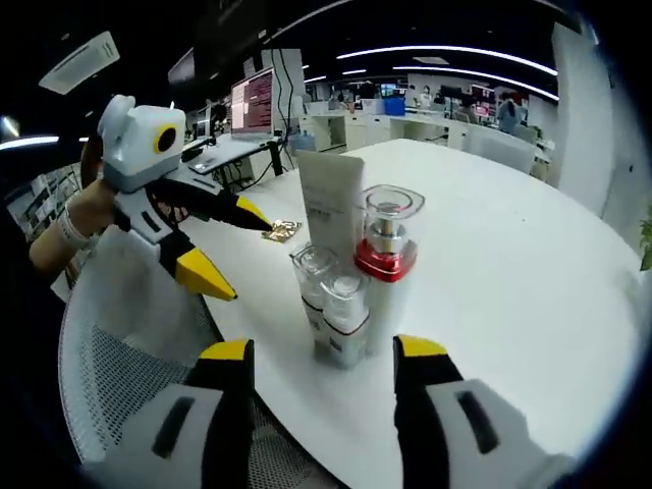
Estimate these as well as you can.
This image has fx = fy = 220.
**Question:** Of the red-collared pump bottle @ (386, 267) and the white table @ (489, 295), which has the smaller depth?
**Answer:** The red-collared pump bottle.

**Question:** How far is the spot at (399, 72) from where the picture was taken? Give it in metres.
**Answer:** 3.881 metres.

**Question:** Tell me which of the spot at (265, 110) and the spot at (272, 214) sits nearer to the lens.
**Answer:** The spot at (272, 214).

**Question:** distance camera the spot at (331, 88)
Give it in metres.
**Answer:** 4.647 metres.

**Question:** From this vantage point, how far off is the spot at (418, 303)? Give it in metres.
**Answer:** 0.244 metres.

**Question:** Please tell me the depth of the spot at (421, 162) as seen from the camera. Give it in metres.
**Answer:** 0.679 metres.

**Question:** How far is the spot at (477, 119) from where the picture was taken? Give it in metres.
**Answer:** 2.532 metres.

